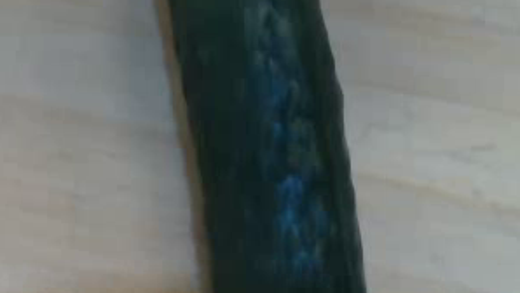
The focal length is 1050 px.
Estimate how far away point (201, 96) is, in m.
0.271
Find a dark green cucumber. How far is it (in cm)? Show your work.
Location: (264, 96)
Endpoints: (199, 176), (346, 153)
Size in the image = sqrt((346 - 199)**2 + (176 - 153)**2) = 149 px
Real size ~ 3.7 cm
Distance = focal length * real size / size in the image = 1050 * 3.7 / 149 = 26.1 cm
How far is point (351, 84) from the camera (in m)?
0.299
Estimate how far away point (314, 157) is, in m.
0.256
